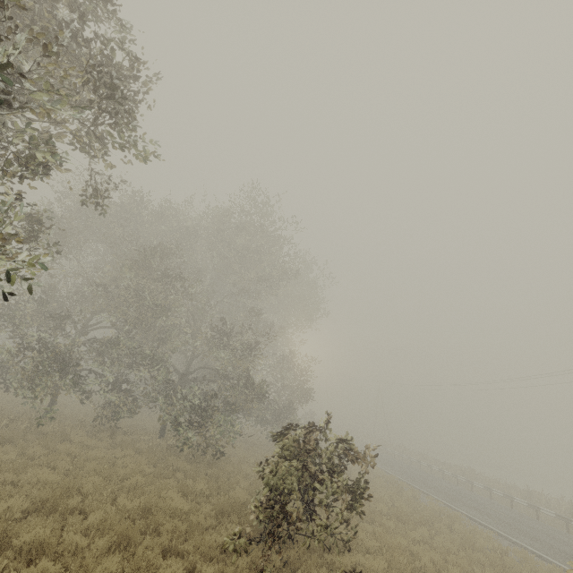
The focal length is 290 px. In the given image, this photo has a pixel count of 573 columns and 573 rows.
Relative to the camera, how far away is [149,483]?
10.3m

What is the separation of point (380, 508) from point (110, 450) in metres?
12.7

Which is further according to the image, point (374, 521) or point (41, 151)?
point (374, 521)

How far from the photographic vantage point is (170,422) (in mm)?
14180

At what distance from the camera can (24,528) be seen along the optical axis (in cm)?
618

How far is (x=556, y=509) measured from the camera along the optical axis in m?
22.7

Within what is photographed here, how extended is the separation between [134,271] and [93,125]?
10.5 metres

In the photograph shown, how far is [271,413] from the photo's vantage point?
80.7 ft

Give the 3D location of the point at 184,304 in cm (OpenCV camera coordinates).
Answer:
(-624, 113, 1759)

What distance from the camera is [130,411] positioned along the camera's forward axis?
16.2 metres

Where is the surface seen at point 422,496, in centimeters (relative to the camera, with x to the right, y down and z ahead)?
(924, 1430, 1952)

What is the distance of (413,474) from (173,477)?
2373cm

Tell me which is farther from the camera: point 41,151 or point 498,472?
point 498,472

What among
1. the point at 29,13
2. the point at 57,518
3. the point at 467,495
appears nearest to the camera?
the point at 29,13

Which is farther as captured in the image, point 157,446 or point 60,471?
point 157,446

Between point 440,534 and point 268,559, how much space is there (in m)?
9.68

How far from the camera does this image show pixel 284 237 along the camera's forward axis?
848 inches

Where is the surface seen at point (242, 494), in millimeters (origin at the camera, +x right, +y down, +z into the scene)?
(-1639, 7697, 10594)

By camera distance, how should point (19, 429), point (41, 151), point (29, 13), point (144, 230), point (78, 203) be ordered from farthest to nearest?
1. point (144, 230)
2. point (78, 203)
3. point (19, 429)
4. point (29, 13)
5. point (41, 151)

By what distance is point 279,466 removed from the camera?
722cm

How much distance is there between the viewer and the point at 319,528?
7.40 m
